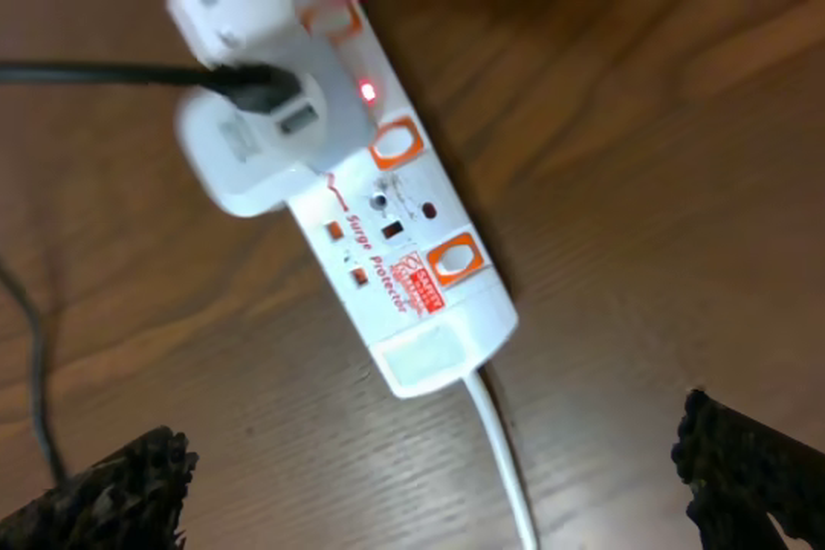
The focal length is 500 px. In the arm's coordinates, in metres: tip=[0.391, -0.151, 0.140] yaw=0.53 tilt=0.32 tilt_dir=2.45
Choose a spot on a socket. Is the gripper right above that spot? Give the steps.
Socket: at (410, 260)
Going straight down, the gripper lands at: (445, 319)
Gap right in the picture ~ -0.015 m
Gap up in the picture ~ 0.025 m
Picture right, in the arm's axes = (cos(yaw), sin(yaw)) = (cos(0.53), sin(0.53)) = (0.863, 0.506)
Picture up, in the arm's axes = (-sin(yaw), cos(yaw)) = (-0.506, 0.863)
Move = gap right * picture right + gap up * picture up = -0.015 * (0.863, 0.506) + 0.025 * (-0.506, 0.863) = (-0.026, 0.014) m
Target = tip + move = (0.391, -0.151) + (-0.026, 0.014) = (0.365, -0.137) m
Length of the move = sqrt((-0.026)**2 + 0.014**2) = 0.030 m
Lined up (within 0.02 m)? 0.030 >= 0.02, so no
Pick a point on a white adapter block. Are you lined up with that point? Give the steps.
White adapter block: at (252, 139)
Going straight down, the gripper lands at: (445, 319)
Gap right in the picture ~ -0.067 m
Gap up in the picture ~ 0.070 m
Picture right, in the arm's axes = (cos(yaw), sin(yaw)) = (cos(0.53), sin(0.53)) = (0.863, 0.506)
Picture up, in the arm's axes = (-sin(yaw), cos(yaw)) = (-0.506, 0.863)
Move = gap right * picture right + gap up * picture up = -0.067 * (0.863, 0.506) + 0.070 * (-0.506, 0.863) = (-0.093, 0.027) m
Target = tip + move = (0.391, -0.151) + (-0.093, 0.027) = (0.298, -0.124) m
Length of the move = sqrt((-0.093)**2 + 0.027**2) = 0.097 m
Lined up (within 0.02 m)? 0.097 >= 0.02, so no
